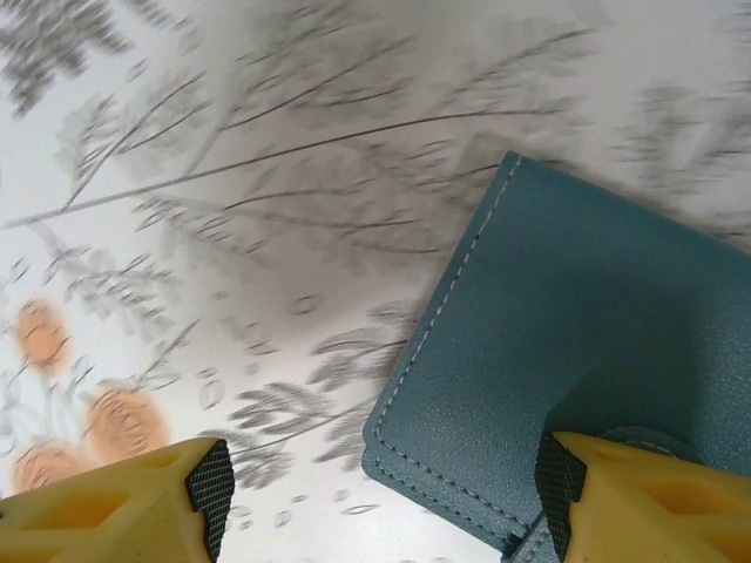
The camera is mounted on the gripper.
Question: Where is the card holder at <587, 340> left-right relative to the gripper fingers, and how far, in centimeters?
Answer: Right: 4.2 centimeters.

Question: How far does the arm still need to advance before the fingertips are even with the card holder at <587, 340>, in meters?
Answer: 0.010 meters.

